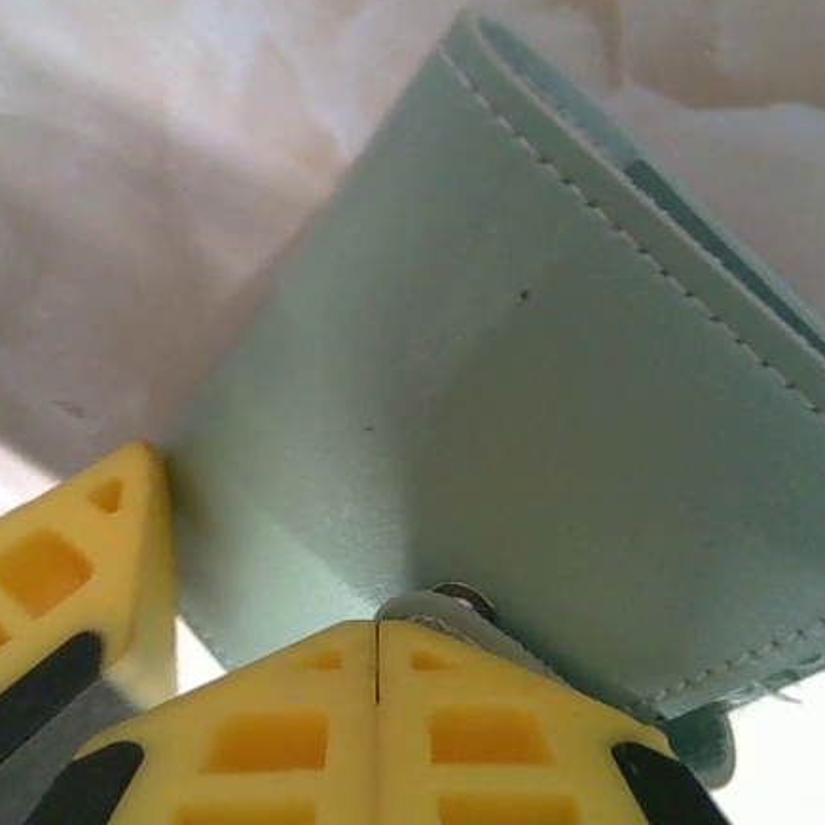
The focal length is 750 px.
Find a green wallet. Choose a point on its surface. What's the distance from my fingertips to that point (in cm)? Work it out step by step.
Where the fingertips would meet: pixel (380, 659), depth ≈ 9.3 cm
Green wallet: pixel (520, 380), depth ≈ 8.2 cm
Ahead = object depth − fingertip depth = 8.2 − 9.3 = -1.1 cm
Right of the fingertips ≈ 1.5 cm
Down from the fingertips ≈ -3.5 cm
Distance = √(ahead² + right² + down²) = √((-1.1)² + 1.5² + (-3.5)²) = 4.0 cm
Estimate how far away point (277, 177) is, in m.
0.101
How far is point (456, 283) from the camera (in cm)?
8.2
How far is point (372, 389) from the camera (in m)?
0.090
